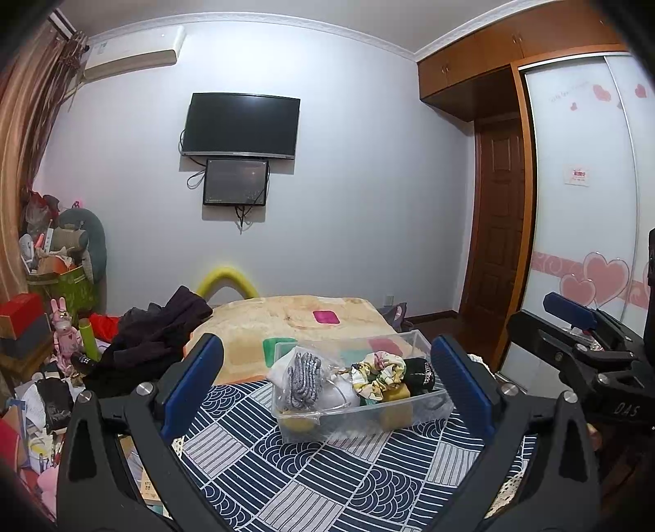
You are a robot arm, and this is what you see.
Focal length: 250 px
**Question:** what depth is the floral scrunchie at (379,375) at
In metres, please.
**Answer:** 0.305 metres or so.

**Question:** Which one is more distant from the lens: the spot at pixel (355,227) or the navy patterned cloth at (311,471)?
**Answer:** Probably the spot at pixel (355,227).

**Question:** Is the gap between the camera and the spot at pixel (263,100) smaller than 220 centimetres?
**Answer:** Yep

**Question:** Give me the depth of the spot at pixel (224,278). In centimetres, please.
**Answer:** About 153.4 centimetres from the camera.

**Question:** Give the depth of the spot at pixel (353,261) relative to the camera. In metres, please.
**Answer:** The camera is 1.847 metres from the spot at pixel (353,261).

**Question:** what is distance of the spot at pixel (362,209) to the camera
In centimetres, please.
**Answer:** About 178.3 centimetres from the camera.

